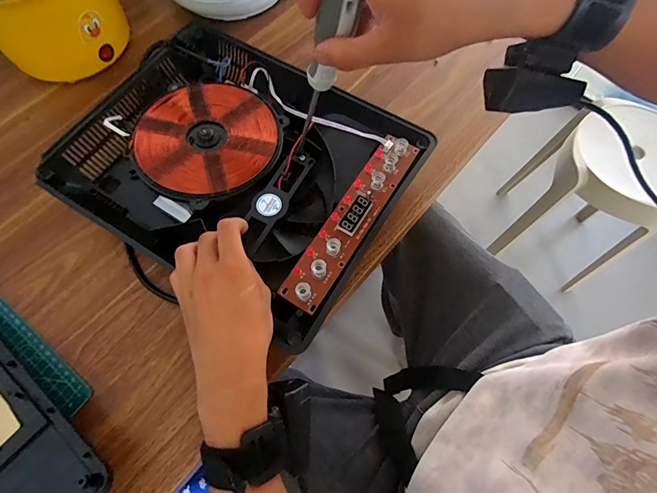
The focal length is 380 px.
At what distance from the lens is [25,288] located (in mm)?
386

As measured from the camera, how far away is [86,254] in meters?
0.406

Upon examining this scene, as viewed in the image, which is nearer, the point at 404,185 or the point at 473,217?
the point at 404,185

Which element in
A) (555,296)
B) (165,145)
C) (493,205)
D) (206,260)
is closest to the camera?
(206,260)

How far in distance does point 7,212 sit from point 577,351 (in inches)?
24.98

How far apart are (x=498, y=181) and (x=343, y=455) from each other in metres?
1.054

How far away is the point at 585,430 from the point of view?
0.882ft

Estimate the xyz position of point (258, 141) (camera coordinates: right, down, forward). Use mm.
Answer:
(-76, -113, 408)

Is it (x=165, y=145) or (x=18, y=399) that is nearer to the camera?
(x=18, y=399)

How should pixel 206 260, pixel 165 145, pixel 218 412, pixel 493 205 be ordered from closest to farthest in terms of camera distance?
pixel 218 412, pixel 206 260, pixel 165 145, pixel 493 205

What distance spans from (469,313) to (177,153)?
42.7 centimetres

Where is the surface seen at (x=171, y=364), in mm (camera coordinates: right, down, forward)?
(-152, 113, 362)

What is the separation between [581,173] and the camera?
31.25 inches

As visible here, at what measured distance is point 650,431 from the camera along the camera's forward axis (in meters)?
0.226

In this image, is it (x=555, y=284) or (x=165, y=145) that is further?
(x=555, y=284)

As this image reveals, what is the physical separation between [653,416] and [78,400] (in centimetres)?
44.5

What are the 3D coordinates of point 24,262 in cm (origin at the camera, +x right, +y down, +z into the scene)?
(-32.6, 1.7, 39.9)

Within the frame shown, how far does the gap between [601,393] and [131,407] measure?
388 millimetres

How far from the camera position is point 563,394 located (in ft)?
0.988

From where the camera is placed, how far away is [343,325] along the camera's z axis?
44.46 inches

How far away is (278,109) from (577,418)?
40.0 cm

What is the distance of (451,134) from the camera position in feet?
1.555

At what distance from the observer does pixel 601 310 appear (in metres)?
1.094
